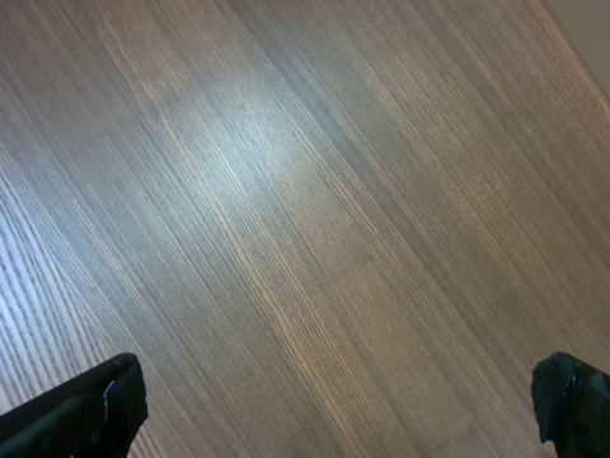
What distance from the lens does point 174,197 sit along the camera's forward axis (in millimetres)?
355

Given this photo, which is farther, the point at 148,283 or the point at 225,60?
the point at 225,60

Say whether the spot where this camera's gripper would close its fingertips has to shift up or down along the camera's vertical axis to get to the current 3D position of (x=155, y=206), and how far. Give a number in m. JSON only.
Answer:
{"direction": "up", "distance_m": 0.052}

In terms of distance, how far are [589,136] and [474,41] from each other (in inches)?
5.70

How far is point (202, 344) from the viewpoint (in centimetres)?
33.9

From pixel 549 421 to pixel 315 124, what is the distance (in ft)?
1.033

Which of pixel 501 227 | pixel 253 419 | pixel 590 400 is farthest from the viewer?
pixel 501 227

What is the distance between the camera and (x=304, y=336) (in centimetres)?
34.1

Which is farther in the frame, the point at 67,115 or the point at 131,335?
the point at 67,115

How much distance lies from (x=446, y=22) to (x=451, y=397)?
0.346m

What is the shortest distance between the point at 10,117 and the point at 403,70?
0.338m

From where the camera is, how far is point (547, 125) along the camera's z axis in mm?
373

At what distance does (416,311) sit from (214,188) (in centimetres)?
20.0

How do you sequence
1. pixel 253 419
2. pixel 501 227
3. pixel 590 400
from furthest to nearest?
1. pixel 501 227
2. pixel 253 419
3. pixel 590 400

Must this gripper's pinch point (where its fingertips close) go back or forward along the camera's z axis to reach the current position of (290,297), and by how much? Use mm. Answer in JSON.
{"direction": "forward", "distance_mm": 250}

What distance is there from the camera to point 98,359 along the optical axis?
336mm

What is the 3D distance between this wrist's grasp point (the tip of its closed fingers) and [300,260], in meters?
0.255

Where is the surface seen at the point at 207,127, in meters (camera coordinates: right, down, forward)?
(-0.082, -0.087, 0.365)

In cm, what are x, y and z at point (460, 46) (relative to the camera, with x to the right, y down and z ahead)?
(15.0, -17.6, 38.3)

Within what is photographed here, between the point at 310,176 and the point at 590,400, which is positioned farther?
the point at 310,176

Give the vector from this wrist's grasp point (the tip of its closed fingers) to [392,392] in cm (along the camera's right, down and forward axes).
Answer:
(6.4, 10.1, 24.0)

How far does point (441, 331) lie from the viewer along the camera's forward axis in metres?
0.343

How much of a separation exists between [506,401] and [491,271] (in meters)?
0.111

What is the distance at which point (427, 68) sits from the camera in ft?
1.243

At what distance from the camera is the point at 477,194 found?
0.362 meters

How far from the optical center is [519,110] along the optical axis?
0.375 meters

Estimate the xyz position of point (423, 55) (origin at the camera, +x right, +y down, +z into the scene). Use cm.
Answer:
(11.3, -16.4, 38.1)
